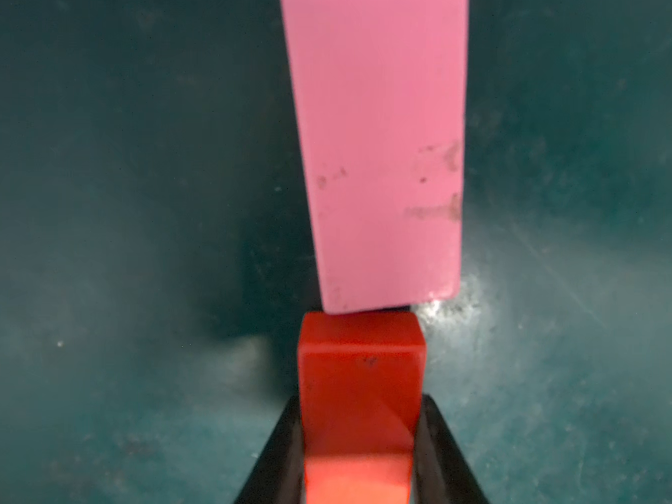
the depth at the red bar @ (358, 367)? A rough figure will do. 7 cm.
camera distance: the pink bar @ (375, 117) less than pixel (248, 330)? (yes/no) Yes.
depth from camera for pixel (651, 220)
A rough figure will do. 7 cm.
